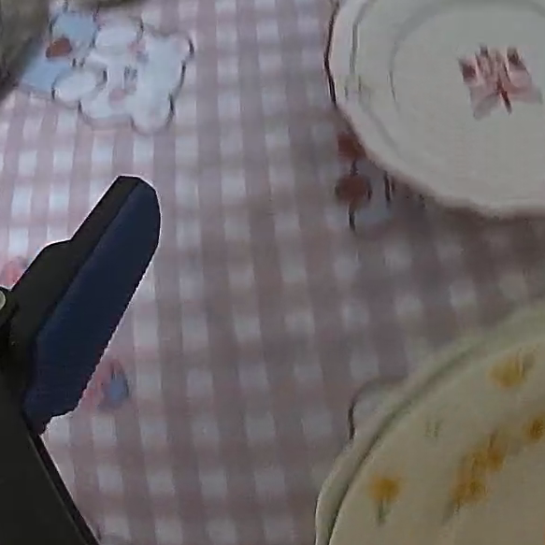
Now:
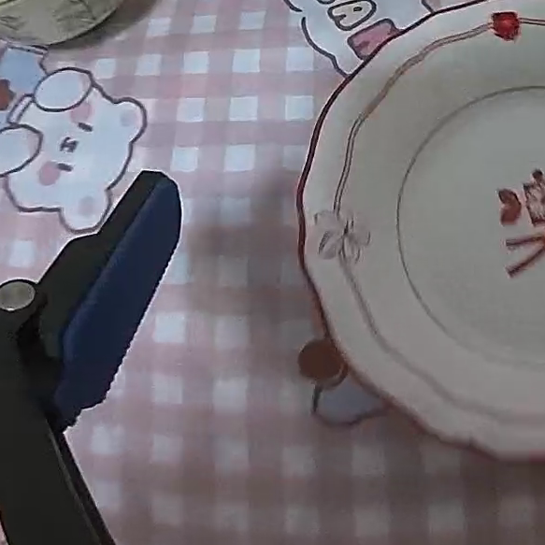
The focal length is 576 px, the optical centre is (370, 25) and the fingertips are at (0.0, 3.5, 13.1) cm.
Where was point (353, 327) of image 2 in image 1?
[375, 138]
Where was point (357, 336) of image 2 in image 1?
[378, 143]
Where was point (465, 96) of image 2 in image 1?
[427, 1]
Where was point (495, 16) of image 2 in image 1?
out of view
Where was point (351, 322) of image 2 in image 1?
[373, 136]
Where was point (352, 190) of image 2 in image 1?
[360, 60]
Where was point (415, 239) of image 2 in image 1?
[405, 90]
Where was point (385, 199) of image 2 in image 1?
[382, 67]
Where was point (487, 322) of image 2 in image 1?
[464, 145]
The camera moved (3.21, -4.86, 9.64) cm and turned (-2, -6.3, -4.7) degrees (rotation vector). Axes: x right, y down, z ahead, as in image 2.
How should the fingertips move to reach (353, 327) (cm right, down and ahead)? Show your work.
Same point in image 1: (375, 138)
Lens distortion: too large to triangulate
Depth ≈ 16.0 cm
Right of the camera ≈ -0.5 cm
Down from the camera ≈ 9.3 cm
From the fingertips = (right, down, depth) − fingertips = (-0.5, 9.3, 16.0) − (0.0, 3.5, 13.1) = (-0.5, 5.8, 2.9) cm
Between the fingers? no
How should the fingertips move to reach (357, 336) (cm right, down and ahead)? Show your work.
Same point in image 1: (378, 143)
Lens distortion: too large to triangulate
Depth ≈ 15.8 cm
Right of the camera ≈ -0.4 cm
Down from the camera ≈ 9.5 cm
From the fingertips = (right, down, depth) − fingertips = (-0.4, 9.5, 15.8) − (0.0, 3.5, 13.1) = (-0.4, 6.0, 2.7) cm
Between the fingers? no
